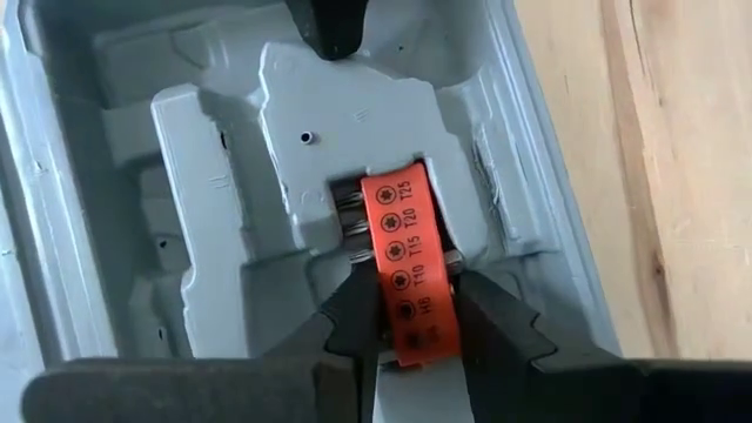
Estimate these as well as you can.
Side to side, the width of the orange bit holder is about 1.5 cm.
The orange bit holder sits 8.5 cm from the camera.
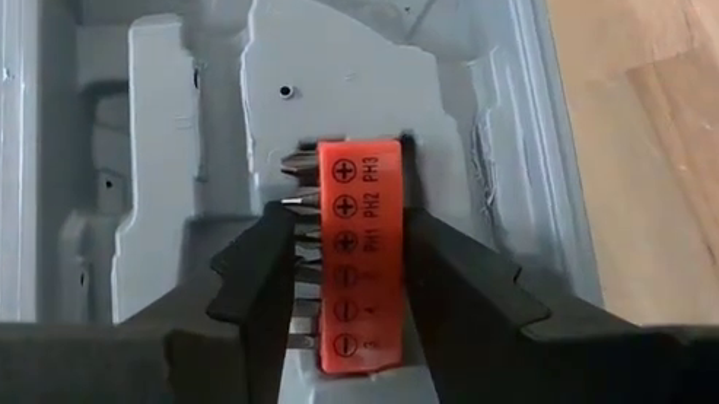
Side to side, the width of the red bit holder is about 1.5 cm.
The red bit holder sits 9.1 cm from the camera.
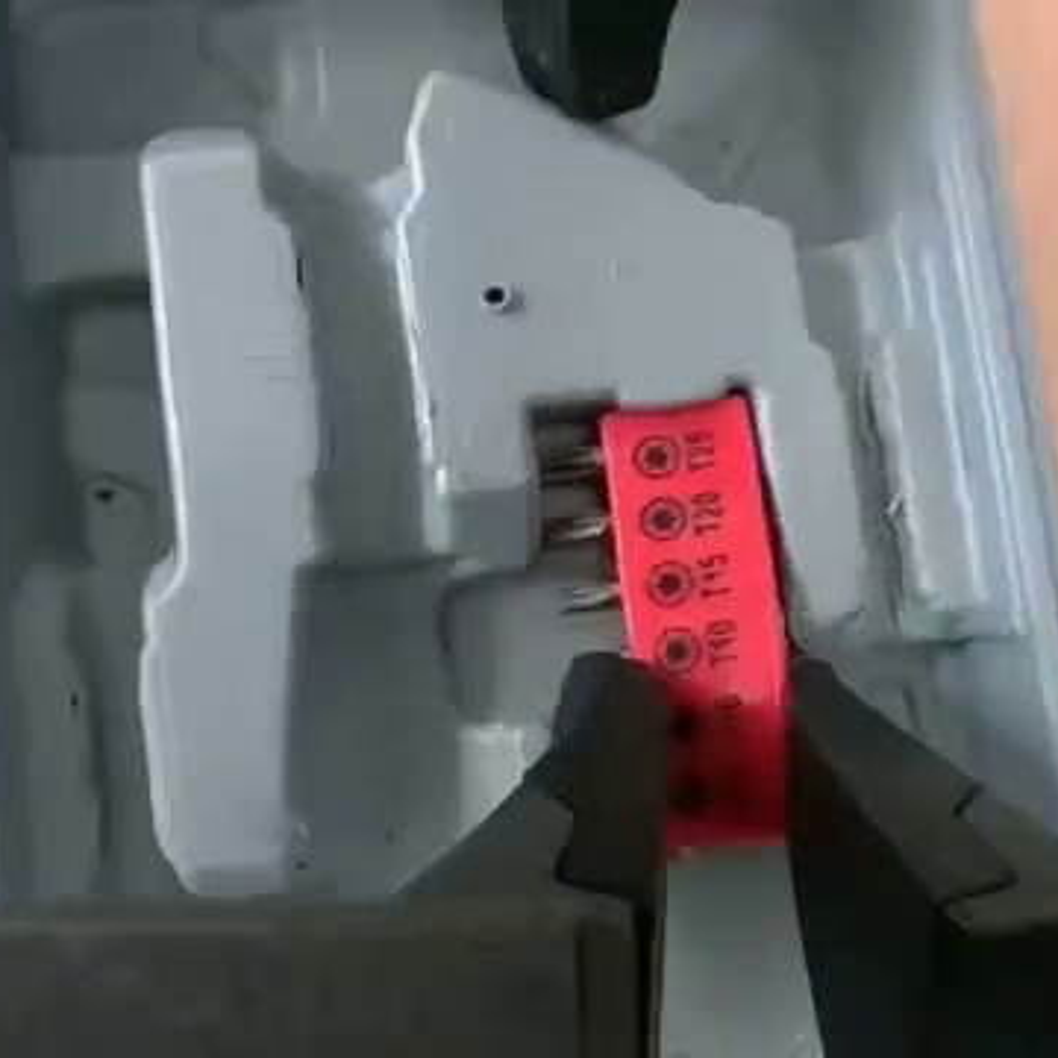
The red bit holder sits 10.2 cm from the camera.
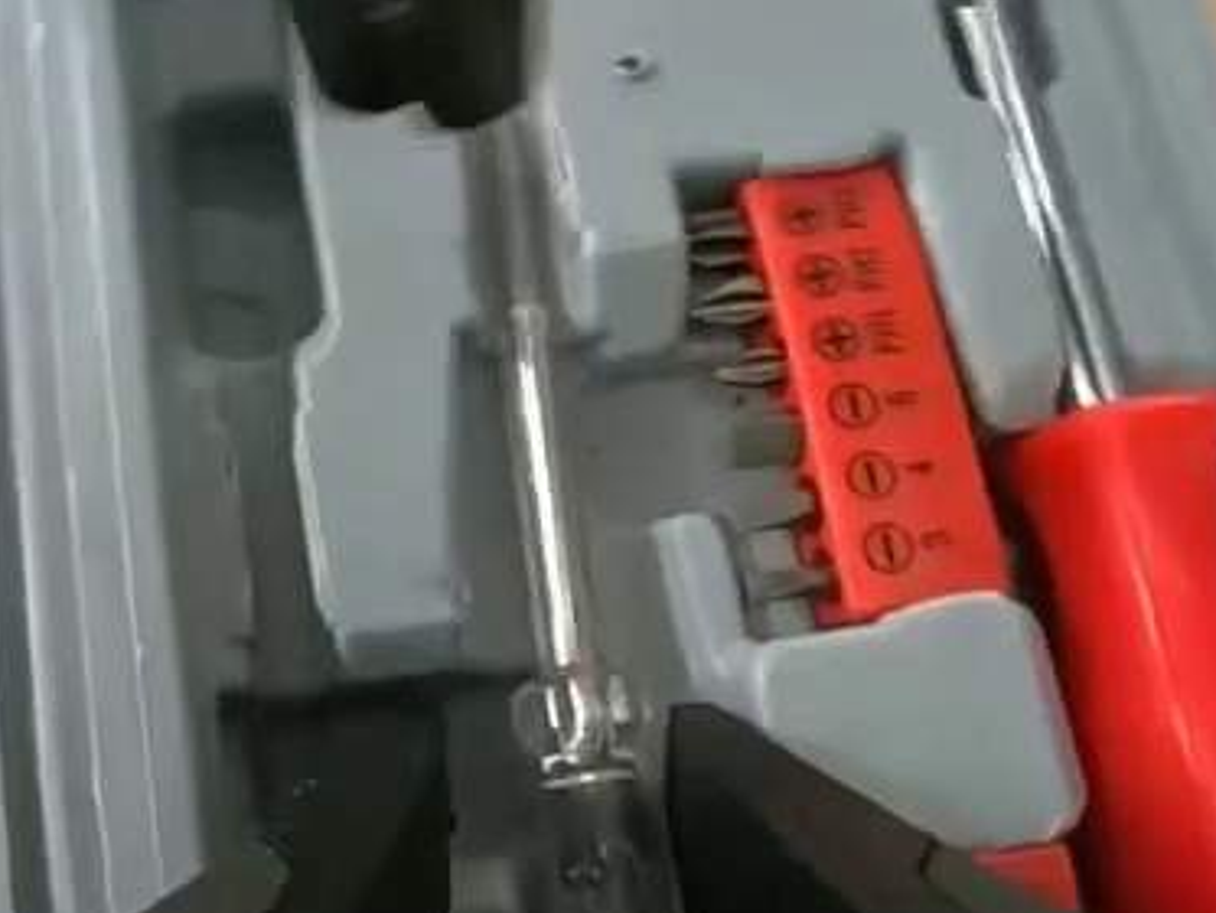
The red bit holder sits 10.1 cm from the camera.
